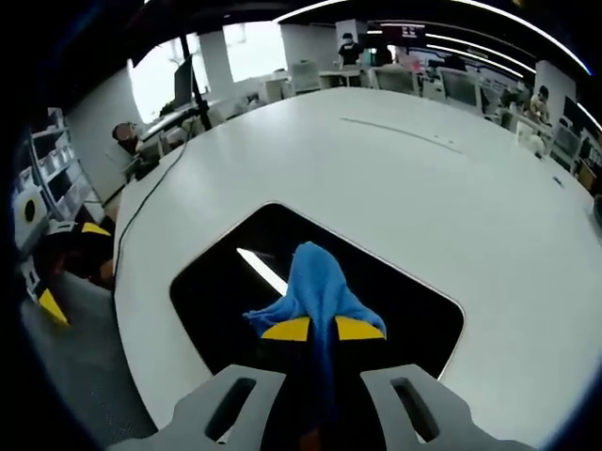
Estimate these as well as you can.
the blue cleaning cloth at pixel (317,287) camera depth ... 12.2 cm
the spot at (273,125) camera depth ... 45.8 cm
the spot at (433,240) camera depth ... 16.4 cm
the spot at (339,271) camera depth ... 13.1 cm
